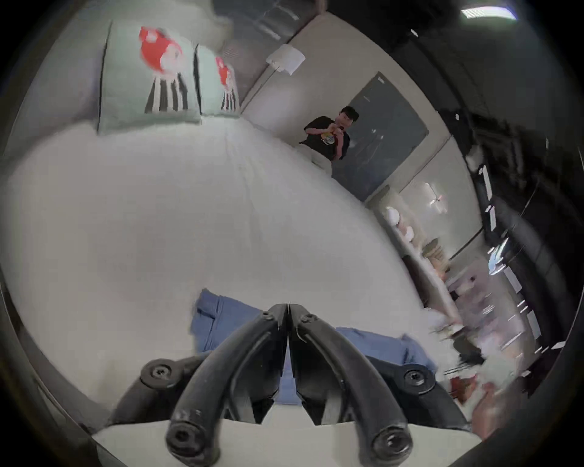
1. What depth does the camera see pixel (375, 190) at? Give it in feet. Tell me briefly.
The depth of pixel (375, 190) is 10.0 ft.
2. Tell me how far into the scene pixel (278, 106) sits, measured from the camera. Give it in feet. Tell me briefly.
Measured from the camera, pixel (278, 106) is 7.2 ft away.
3. So how far away from us is pixel (380, 133) in this picture? Give it in feet. Tell me briefly.
Looking through the camera, pixel (380, 133) is about 7.9 ft away.
4. Which is nearest the camera out of pixel (224, 204) and pixel (276, 215)? Tell me briefly.
Between pixel (224, 204) and pixel (276, 215), the lens is nearest to pixel (224, 204).
